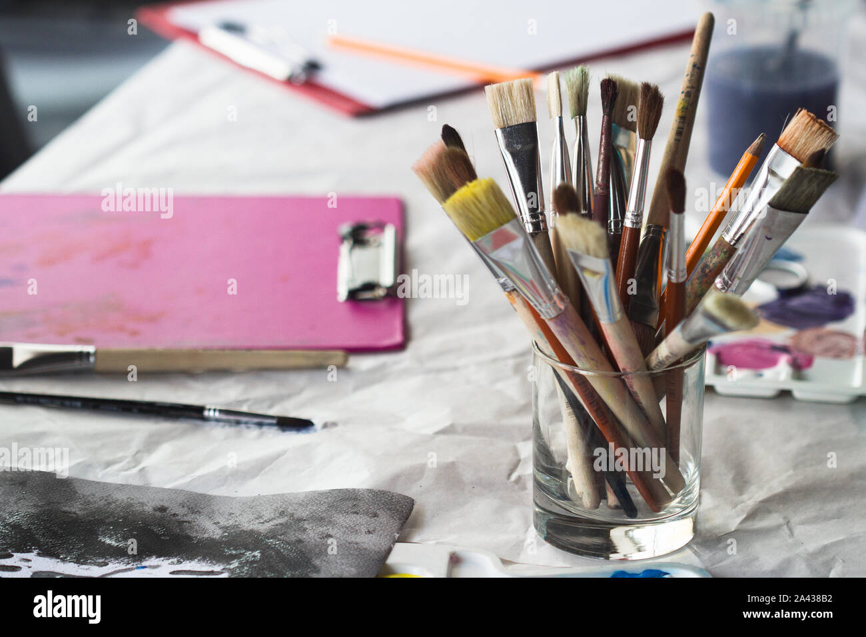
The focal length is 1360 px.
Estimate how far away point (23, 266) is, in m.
0.863
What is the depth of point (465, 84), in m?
1.121
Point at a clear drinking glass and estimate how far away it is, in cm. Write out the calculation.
Position in the image: (603, 470)
Endpoints: (607, 372), (621, 559)
Size in the image = √((621 - 607)² + (559 - 372)²) = 188 px
Real size ≈ 8.4 cm
Distance from the camera = focal length · real size / size in the image = 1360 · 8.4 / 188 = 60.8 cm
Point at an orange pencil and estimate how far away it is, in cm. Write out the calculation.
Position in the image: (433, 60)
Endpoints: (328, 39), (542, 80)
Size in the image = √((542 - 328)² + (80 - 39)²) = 218 px
Real size ≈ 18.6 cm
Distance from the camera = focal length · real size / size in the image = 1360 · 18.6 / 218 = 116.0 cm
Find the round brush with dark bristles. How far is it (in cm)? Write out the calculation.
Position in the image: (637, 186)
Endpoints: (623, 306), (653, 84)
Size in the image = √((653 - 623)² + (306 - 84)²) = 224 px
Real size ≈ 9.7 cm
Distance from the camera = focal length · real size / size in the image = 1360 · 9.7 / 224 = 58.9 cm
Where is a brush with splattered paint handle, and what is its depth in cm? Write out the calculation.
Position in the image: (660, 196)
Endpoints: (641, 350), (704, 14)
Size in the image = √((704 - 641)² + (350 - 14)²) = 342 px
Real size ≈ 14.8 cm
Distance from the camera = focal length · real size / size in the image = 1360 · 14.8 / 342 = 58.9 cm
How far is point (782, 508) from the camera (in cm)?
65.5
